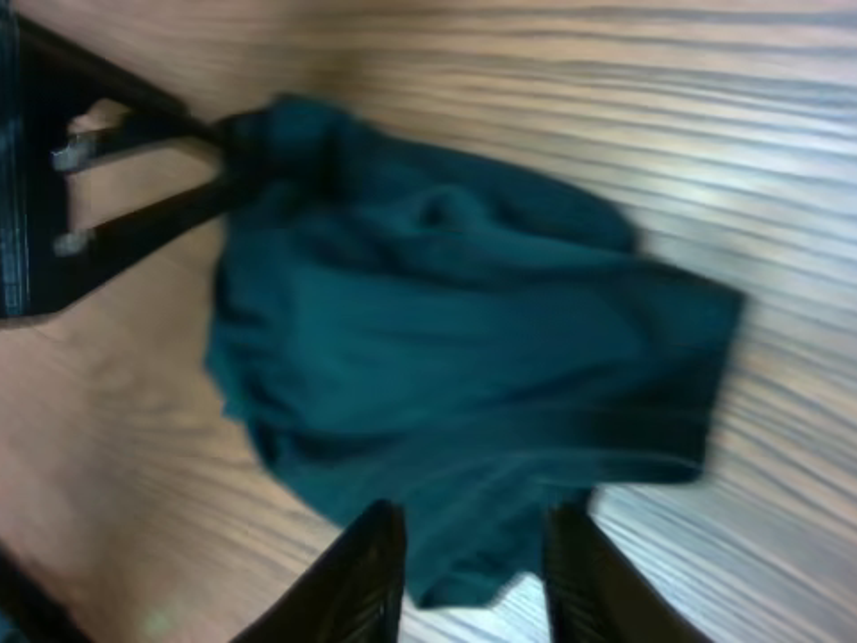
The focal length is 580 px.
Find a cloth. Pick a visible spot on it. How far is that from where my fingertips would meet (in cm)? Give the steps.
Where the fingertips would meet: at (470, 531), depth ≈ 9.5 cm
Cloth: at (466, 359), depth ≈ 24.3 cm
Forward = object depth - fingertip depth = 24.3 - 9.5 = 14.8 cm
Right of the fingertips ≈ -0.2 cm
Down from the fingertips ≈ -1.8 cm
Distance = √(forward² + right² + down²) = √(14.8² + (-0.2)² + (-1.8)²) = 14.9 cm
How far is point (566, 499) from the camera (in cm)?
24.2
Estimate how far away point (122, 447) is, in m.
0.37
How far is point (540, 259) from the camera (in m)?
0.23
